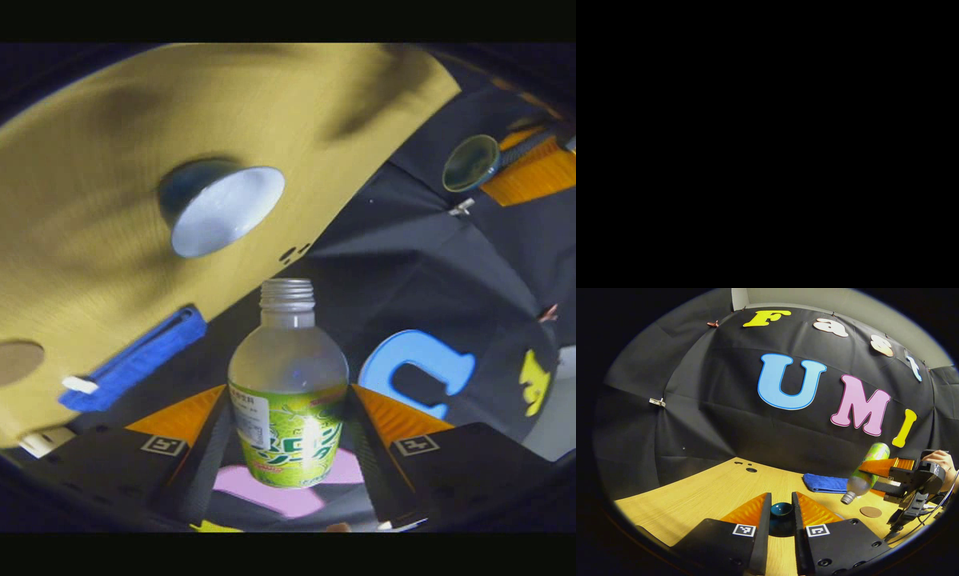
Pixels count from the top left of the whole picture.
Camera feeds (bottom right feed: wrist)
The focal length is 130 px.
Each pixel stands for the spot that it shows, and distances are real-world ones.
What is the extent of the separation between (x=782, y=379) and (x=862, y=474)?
1.966 feet

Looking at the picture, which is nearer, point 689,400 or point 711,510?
point 711,510

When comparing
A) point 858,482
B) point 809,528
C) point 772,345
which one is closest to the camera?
point 809,528

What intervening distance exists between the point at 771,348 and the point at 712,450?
0.74m

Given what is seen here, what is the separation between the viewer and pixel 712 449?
27.61 inches

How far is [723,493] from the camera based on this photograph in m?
0.33

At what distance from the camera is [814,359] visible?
0.59m

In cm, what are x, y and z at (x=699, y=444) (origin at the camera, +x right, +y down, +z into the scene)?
(-38.9, 7.4, 65.8)

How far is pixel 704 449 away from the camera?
2.220 feet

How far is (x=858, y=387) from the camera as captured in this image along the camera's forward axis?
570mm

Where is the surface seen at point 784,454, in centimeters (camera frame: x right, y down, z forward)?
(9.2, 14.2, 70.3)

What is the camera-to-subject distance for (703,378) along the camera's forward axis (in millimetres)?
608

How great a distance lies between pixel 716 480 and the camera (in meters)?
0.40

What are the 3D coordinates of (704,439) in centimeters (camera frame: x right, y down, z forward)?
(-35.8, 4.5, 67.6)

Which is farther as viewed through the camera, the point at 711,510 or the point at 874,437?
the point at 874,437

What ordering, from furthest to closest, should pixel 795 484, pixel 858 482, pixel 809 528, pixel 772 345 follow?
pixel 772 345, pixel 795 484, pixel 858 482, pixel 809 528

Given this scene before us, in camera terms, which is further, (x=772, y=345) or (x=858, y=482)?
(x=772, y=345)

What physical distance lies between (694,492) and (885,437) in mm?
1002

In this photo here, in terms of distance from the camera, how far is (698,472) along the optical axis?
0.41 m

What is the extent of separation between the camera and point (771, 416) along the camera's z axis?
2.192 ft

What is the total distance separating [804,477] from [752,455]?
1.076 ft

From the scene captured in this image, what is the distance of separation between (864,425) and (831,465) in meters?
0.34

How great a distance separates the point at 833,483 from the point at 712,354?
105.3 cm
